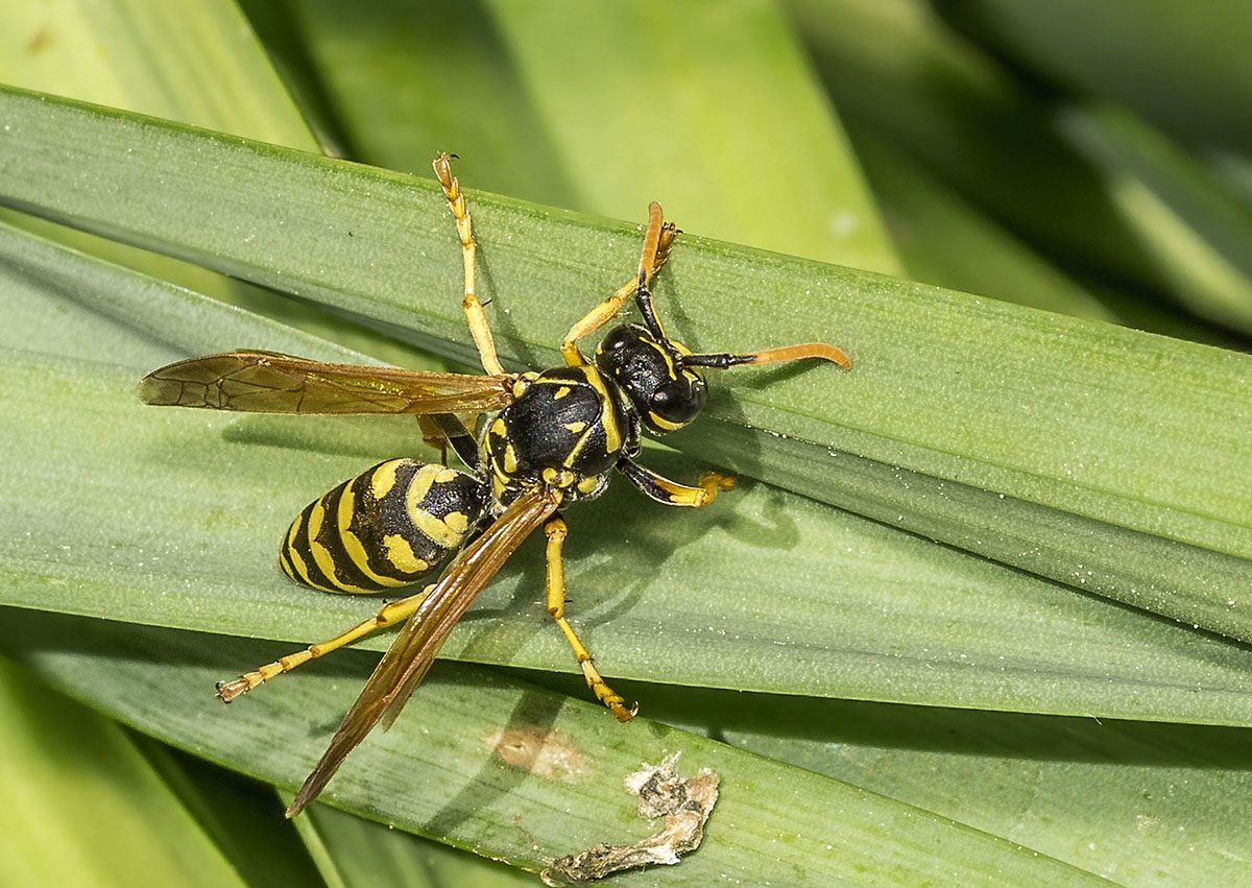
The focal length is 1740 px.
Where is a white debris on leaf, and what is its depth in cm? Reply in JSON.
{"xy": [651, 806], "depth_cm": 5.9}
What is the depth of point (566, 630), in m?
0.058
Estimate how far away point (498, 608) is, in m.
0.061
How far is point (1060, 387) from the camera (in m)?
0.052
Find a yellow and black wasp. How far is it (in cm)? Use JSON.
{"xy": [480, 500], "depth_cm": 6.4}
